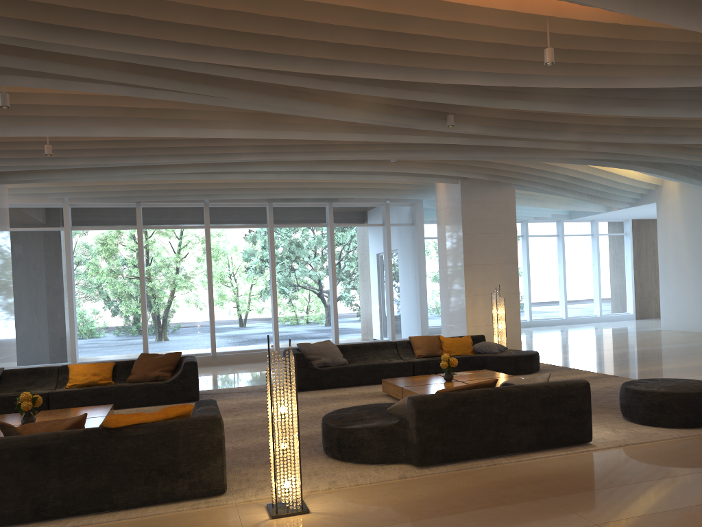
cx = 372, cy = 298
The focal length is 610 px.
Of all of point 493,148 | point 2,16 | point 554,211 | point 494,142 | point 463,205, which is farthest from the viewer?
point 554,211

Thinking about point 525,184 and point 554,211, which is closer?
point 525,184

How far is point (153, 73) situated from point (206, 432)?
353 cm

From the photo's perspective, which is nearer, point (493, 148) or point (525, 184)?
point (493, 148)

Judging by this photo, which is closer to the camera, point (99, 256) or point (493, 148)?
point (493, 148)

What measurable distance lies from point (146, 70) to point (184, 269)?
7.83m

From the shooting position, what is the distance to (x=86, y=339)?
41.3ft

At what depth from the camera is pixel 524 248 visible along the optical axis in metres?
20.0

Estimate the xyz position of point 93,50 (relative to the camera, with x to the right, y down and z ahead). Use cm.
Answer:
(-232, -206, 506)

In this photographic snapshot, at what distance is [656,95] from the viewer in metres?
7.54

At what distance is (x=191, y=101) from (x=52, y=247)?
769 cm

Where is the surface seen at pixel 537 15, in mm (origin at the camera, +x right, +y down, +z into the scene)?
(1567, -2675, 5748)

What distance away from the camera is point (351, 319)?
14.3m

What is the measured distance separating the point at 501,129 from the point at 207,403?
5.54 m

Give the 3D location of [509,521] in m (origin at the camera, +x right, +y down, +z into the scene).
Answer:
(0.85, 1.37, 3.75)

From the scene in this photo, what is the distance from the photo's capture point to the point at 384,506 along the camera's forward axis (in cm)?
411

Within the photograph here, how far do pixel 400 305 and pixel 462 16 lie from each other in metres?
9.60

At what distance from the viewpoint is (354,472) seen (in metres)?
4.84

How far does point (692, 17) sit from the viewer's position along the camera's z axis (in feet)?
16.7

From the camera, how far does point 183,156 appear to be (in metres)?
9.06

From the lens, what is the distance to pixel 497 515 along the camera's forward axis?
12.6 feet

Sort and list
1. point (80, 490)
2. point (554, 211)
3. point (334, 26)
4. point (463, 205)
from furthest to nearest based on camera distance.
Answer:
point (554, 211)
point (463, 205)
point (334, 26)
point (80, 490)

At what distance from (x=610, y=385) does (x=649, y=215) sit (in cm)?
1400
